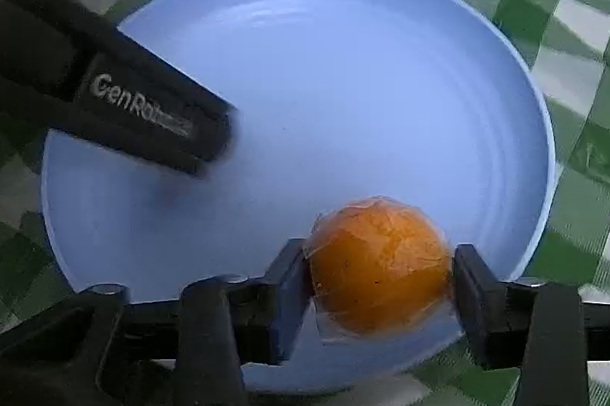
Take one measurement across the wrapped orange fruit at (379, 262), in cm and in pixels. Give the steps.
Physical size ~ 3.3 cm
Endpoints: (375, 197), (385, 334)
Size in pixels = sqrt((385 - 375)**2 + (334 - 197)**2) = 137 px
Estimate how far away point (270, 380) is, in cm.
16.0
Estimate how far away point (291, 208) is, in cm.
21.3
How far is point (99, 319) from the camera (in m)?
0.077
